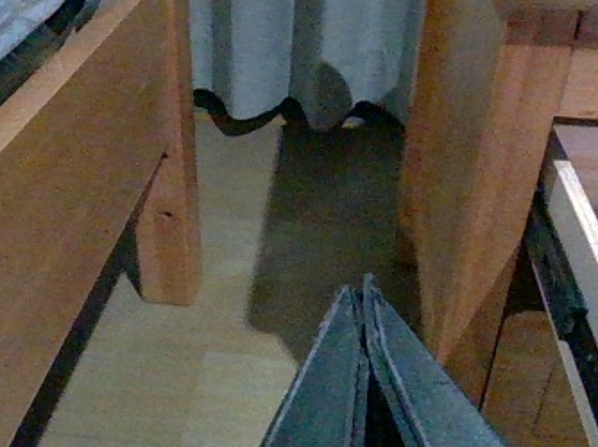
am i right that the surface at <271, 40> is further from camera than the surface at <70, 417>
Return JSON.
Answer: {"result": true}
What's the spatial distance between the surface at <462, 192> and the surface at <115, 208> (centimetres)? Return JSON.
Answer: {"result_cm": 25.3}
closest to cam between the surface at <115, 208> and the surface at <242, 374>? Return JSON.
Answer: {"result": "surface at <115, 208>"}
